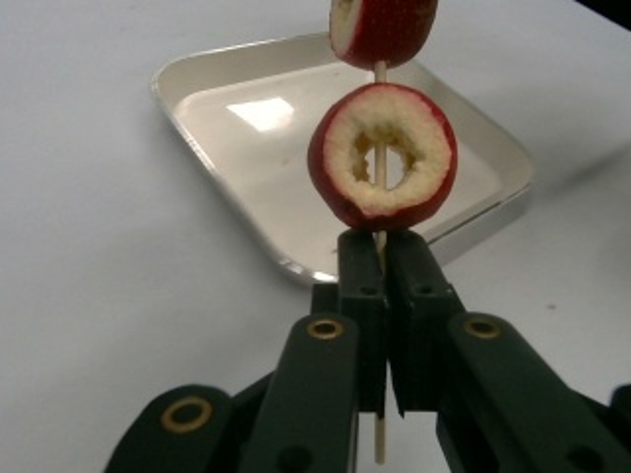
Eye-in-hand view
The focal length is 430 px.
In this image, the depth of the tray at (239, 109) is roughly 9 inches.
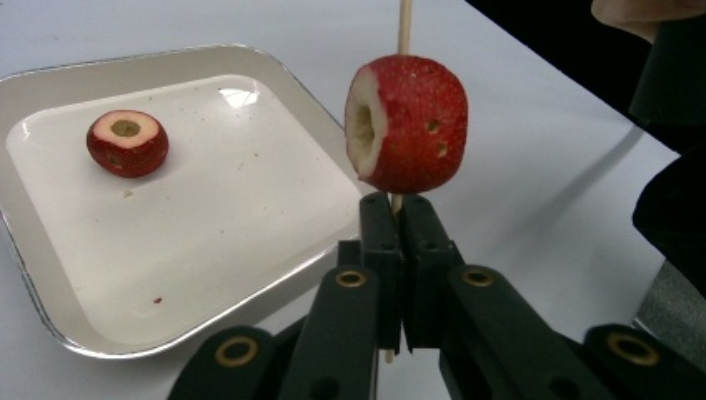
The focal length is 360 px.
In this image, the depth of the thin skewer at (405, 25) is roughly 4 inches.
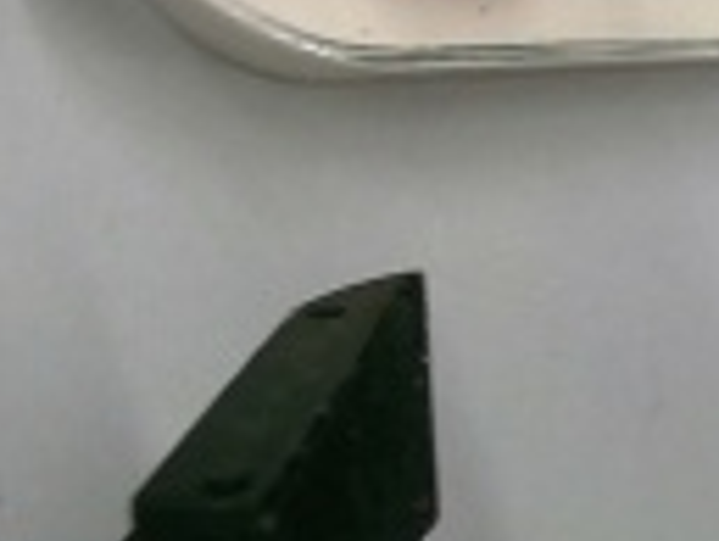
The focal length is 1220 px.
In this image, the depth of the spot at pixel (30, 303) is roughly 6 inches.
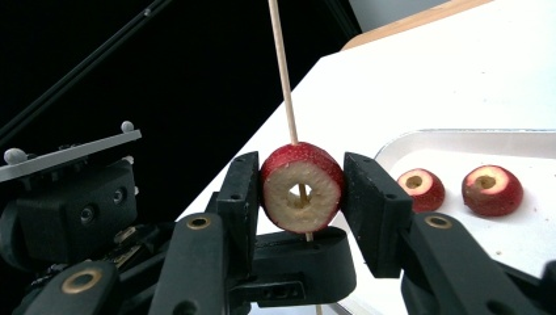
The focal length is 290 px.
In this image, the depth of the spot at pixel (476, 121) is roughly 9 inches.
